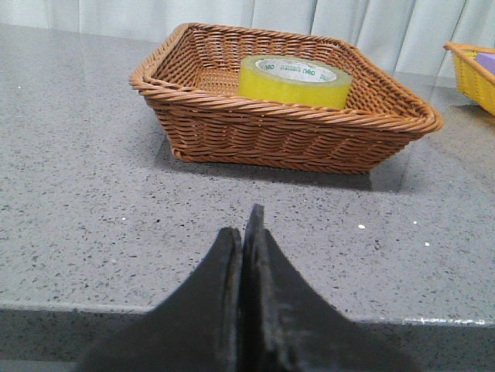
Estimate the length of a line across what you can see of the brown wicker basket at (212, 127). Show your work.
Actual size ≈ 22.9 cm
Opposite edges: (133, 87), (436, 111)
Size in pixels = √((436 − 133)² + (111 − 87)²) = 304 px
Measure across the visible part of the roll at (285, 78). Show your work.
Actual size ≈ 10.4 cm
Opposite edges: (239, 73), (349, 86)
Size in pixels = √((349 − 239)² + (86 − 73)²) = 111 px
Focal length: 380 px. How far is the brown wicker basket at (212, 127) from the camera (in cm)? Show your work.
Depth = focal length × actual size ÷ size in pixels = 380 × 22.9 ÷ 304 = 28.6 cm
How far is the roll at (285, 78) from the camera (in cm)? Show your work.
Depth = focal length × actual size ÷ size in pixels = 380 × 10.4 ÷ 111 = 35.6 cm
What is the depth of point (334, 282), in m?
0.212
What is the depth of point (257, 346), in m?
0.074
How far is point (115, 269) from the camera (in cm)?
20.1
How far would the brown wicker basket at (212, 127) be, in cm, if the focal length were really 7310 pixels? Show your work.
Depth = focal length × actual size ÷ size in pixels = 7310 × 22.9 ÷ 304 = 550.7 cm
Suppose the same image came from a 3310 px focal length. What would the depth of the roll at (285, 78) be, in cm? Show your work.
Depth = focal length × actual size ÷ size in pixels = 3310 × 10.4 ÷ 111 = 310.1 cm
